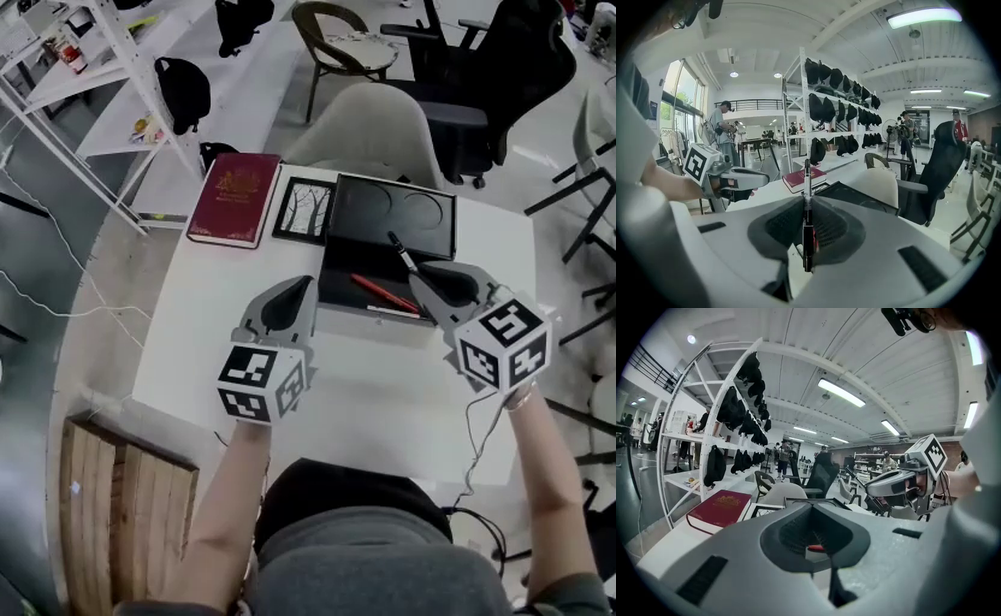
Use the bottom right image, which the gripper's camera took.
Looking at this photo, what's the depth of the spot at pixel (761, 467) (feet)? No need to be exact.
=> 15
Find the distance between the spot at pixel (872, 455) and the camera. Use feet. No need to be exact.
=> 13
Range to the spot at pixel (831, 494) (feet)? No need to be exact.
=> 9
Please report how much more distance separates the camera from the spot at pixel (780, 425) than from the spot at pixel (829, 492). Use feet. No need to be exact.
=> 5
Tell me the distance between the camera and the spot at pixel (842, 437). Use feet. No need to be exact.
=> 15
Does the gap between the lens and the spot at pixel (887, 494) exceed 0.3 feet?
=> Yes
